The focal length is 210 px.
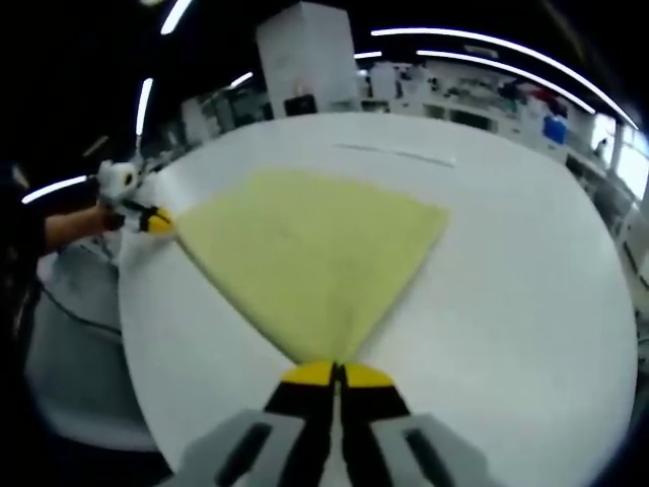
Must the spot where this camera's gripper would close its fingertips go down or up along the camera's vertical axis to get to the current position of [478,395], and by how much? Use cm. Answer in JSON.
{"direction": "down", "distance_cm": 3.1}

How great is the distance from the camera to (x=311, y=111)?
217.1 centimetres

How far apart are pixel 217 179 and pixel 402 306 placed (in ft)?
1.749

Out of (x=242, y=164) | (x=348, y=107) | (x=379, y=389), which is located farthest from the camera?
(x=348, y=107)

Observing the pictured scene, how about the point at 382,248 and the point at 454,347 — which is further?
the point at 382,248

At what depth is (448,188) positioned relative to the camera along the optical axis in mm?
254

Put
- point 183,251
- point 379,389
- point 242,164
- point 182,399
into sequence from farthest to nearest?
point 242,164 > point 183,251 > point 182,399 > point 379,389

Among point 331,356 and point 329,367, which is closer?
point 329,367

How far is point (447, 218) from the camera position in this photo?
20.7 cm

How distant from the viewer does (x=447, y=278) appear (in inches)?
6.22

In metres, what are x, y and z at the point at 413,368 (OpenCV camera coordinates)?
(0.052, 0.069, 0.118)

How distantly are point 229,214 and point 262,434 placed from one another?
29.5 centimetres

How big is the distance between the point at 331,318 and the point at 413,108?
8.066 feet

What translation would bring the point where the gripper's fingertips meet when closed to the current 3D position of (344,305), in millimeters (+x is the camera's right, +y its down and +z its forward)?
(-3, -23, 21)

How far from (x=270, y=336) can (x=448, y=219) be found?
210 millimetres

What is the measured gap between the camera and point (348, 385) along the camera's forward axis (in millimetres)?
84

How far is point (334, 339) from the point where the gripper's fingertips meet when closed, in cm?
1.2

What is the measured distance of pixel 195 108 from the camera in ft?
10.824

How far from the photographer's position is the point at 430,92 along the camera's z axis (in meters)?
1.631

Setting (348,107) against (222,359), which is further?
(348,107)

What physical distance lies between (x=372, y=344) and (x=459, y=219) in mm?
170

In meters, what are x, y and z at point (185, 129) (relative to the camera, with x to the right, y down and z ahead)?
(-3.553, -3.168, 3.459)

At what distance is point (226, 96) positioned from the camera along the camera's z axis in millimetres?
3523

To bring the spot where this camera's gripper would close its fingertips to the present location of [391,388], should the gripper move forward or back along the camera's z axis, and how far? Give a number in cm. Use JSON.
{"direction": "back", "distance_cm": 4.8}

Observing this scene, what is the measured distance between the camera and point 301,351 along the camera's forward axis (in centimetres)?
13.1

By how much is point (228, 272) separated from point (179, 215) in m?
0.294

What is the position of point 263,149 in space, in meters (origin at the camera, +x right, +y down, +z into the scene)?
(-0.217, -0.347, 0.573)
